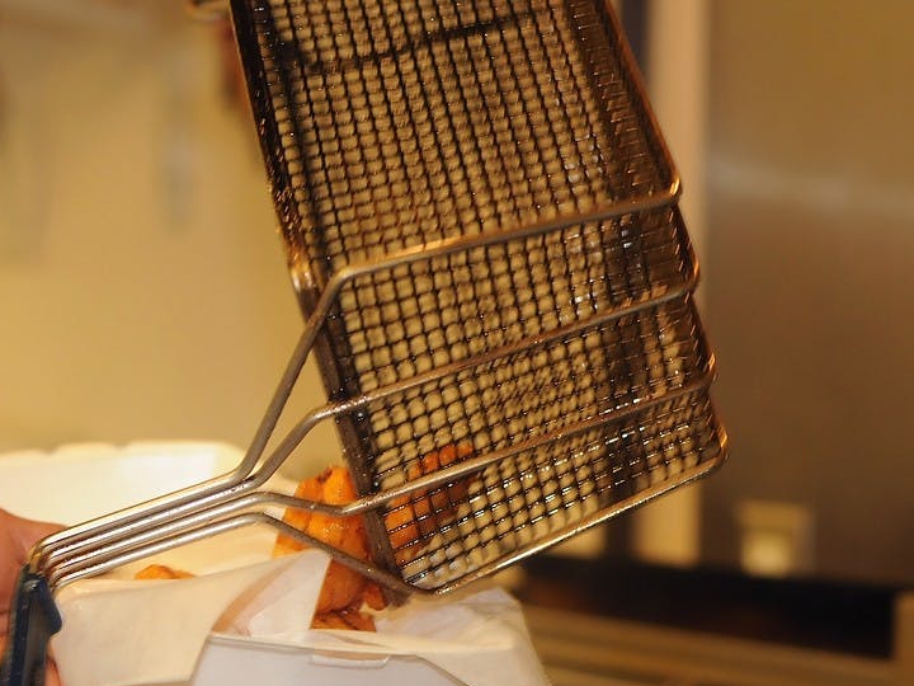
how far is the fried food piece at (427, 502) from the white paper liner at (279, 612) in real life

7.6cm

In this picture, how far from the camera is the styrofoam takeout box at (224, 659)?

78.7cm

